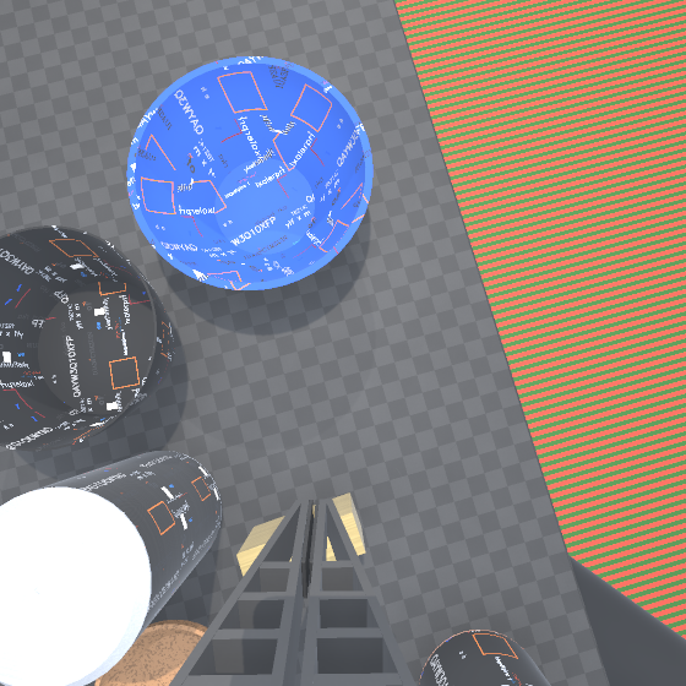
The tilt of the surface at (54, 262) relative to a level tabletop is 77°.
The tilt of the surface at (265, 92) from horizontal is 60°.
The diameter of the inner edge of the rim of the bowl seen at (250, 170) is 5.0 inches.
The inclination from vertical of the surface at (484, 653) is 0°.
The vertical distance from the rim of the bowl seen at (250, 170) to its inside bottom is 1.9 inches.
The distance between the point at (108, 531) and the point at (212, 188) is 8.3 inches.
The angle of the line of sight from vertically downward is 6°.
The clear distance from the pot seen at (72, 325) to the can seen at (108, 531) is 0.6 inches.
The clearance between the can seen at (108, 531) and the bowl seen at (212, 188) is 3.9 inches.
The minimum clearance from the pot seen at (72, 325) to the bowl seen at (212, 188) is 0.5 inches.
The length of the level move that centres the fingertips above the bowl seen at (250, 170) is 6.4 inches.
